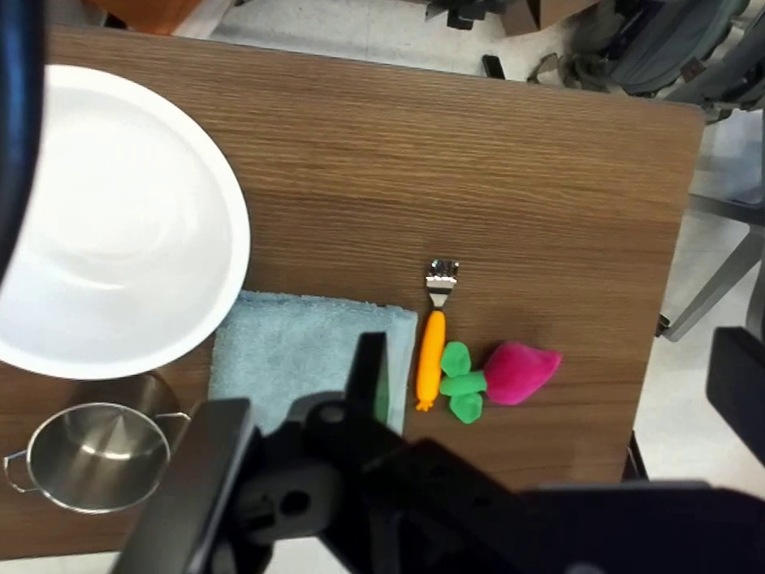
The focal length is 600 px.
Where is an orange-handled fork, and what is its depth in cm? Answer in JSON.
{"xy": [432, 347], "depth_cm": 53.2}
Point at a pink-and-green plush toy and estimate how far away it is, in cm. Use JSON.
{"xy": [517, 373], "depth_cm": 52.8}
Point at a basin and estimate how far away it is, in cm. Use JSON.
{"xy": [116, 209], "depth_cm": 43.9}
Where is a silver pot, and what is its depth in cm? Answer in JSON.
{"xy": [100, 455], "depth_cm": 49.5}
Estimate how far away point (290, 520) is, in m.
0.113
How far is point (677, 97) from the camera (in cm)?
102.6
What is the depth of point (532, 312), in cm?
56.0
